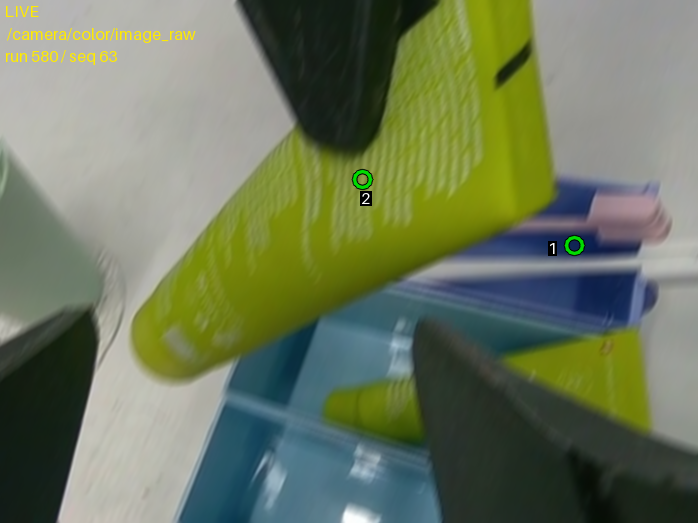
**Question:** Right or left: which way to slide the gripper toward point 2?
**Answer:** right

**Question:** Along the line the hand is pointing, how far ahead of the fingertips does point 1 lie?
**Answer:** approximately 13.0 cm

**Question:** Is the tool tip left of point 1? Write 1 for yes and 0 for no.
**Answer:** 1

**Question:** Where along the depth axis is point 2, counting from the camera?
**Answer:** approximately 11.0 cm

